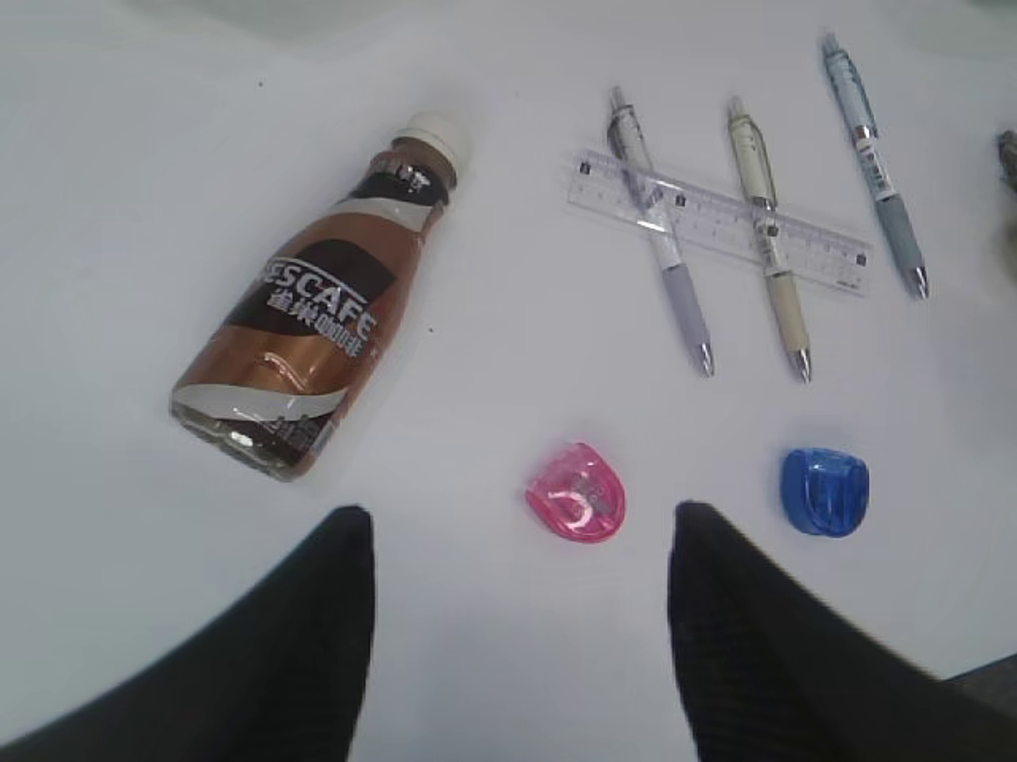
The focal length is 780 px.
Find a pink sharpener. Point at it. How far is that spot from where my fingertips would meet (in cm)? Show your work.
Where the fingertips would meet: at (525, 560), depth ~ 12.0 cm
Pink sharpener: at (576, 492), depth ~ 34.1 cm
Ahead = object depth - fingertip depth = 34.1 - 12.0 = 22.1 cm
Right of the fingertips ~ 2.6 cm
Down from the fingertips ~ 2.9 cm
Total distance = sqrt(ahead**2 + right**2 + down**2) = sqrt(22.1**2 + 2.6**2 + 2.9**2) = 22.4 cm
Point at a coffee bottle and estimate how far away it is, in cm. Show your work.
Pixel: (326, 310)
Edges: (279, 249), (397, 327)
Size in the image = sqrt((397 - 279)**2 + (327 - 249)**2) = 141 px
Real size ~ 5.3 cm
Depth = focal length * real size / size in the image = 780 * 5.3 / 141 = 29.3 cm
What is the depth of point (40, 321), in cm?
31.8
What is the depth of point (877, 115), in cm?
42.4
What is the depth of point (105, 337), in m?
0.323
